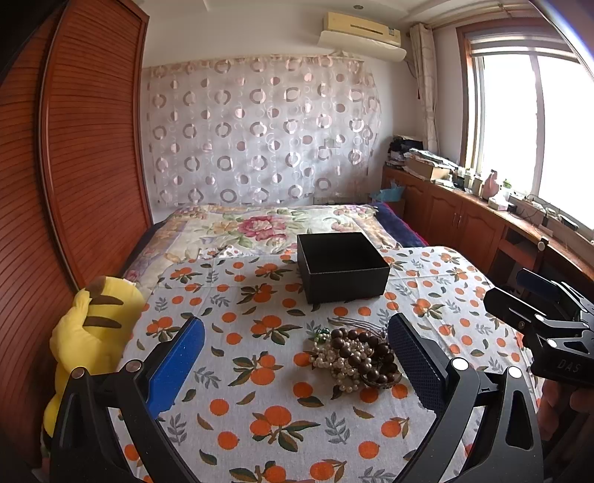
The camera is separated from the spot at pixel [438, 133] by 1.72 meters.
Relative to the camera, the spot at pixel [350, 140] sits at a depth of 2.00 meters.
Measured from the camera, the farther of the spot at pixel [216, 103] and the spot at pixel [180, 365] is the spot at pixel [216, 103].
Depth comparison of the spot at pixel [394, 157] and the spot at pixel [433, 217]: the farther is the spot at pixel [394, 157].
Along the camera's viewing axis, the spot at pixel [178, 87] is 1.48 meters out.
Measured in 3D, the distance from the spot at pixel [394, 157] to the spot at pixel [216, 103] is 1.81 meters.
